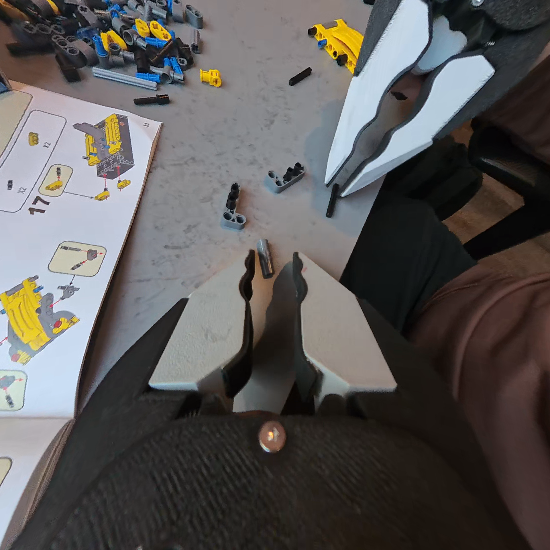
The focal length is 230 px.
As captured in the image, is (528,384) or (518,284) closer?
(528,384)

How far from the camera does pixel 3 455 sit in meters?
0.088

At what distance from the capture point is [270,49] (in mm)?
213

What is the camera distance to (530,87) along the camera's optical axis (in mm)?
221

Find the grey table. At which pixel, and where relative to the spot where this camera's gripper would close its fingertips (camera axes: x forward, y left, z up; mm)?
[222, 133], offset (23, 39, 92)

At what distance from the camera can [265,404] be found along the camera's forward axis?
132 mm

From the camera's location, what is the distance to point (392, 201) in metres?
0.317

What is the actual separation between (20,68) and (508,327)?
0.417m

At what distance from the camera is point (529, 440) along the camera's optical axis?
0.159 m

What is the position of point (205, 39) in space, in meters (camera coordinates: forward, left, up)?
(0.195, 0.059, 0.199)

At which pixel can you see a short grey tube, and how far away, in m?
[265, 256], 0.154 m

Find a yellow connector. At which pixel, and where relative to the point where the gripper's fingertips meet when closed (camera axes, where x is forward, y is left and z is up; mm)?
(210, 77), offset (26, 50, 138)

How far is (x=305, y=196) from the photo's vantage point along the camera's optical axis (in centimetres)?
18.0

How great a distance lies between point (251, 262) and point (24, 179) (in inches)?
5.32

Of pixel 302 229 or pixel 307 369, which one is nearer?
pixel 307 369

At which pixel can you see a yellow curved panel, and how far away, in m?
(339, 41), 0.229 m

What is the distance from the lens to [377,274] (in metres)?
0.293

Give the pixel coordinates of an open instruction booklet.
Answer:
(73, 207)

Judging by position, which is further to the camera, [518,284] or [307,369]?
[518,284]

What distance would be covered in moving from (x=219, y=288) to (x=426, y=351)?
0.249 m

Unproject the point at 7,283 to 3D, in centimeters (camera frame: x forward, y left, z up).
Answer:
(10.9, 12.6, -0.4)

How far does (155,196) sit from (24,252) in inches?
2.79
